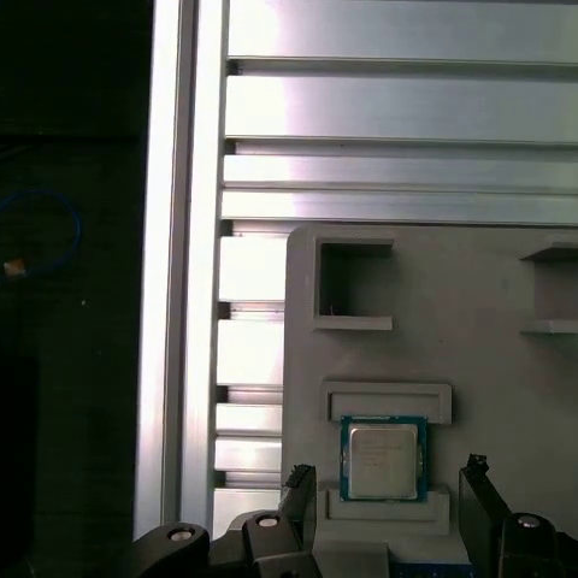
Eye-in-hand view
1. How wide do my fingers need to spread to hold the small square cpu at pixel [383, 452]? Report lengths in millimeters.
37 mm
